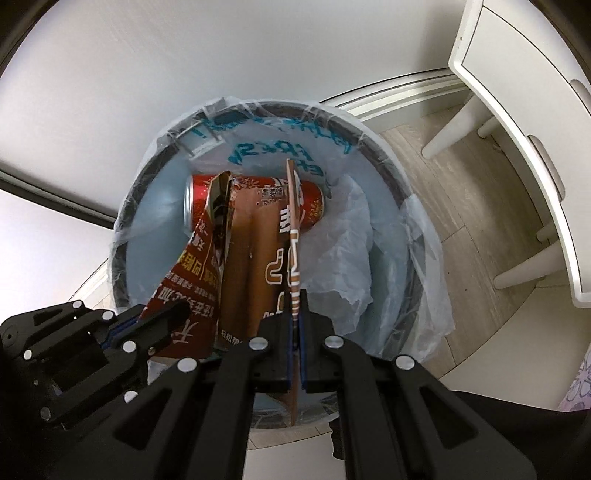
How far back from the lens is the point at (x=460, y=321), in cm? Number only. 36
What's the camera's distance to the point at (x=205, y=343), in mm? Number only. 147
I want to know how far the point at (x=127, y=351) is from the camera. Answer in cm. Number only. 7
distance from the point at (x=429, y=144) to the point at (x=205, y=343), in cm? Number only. 53
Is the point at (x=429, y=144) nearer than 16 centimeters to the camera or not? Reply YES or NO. NO
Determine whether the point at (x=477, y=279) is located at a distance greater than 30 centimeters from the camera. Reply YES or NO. YES
